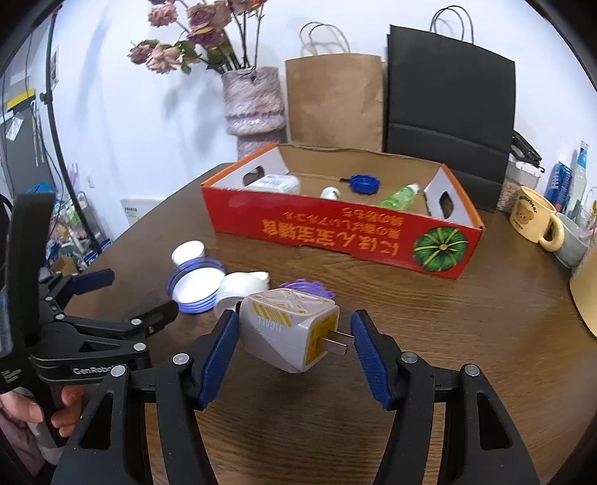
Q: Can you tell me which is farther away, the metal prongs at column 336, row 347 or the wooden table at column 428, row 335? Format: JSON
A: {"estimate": "wooden table"}
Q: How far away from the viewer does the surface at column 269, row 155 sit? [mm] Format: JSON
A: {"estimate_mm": 395}
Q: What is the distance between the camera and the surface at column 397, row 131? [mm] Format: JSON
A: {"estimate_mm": 329}
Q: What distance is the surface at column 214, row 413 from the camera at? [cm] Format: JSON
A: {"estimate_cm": 12.8}
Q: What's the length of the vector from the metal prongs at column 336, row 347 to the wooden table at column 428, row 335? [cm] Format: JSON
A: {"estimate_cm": 12.2}
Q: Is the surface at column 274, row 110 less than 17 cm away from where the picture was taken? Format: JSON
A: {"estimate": false}
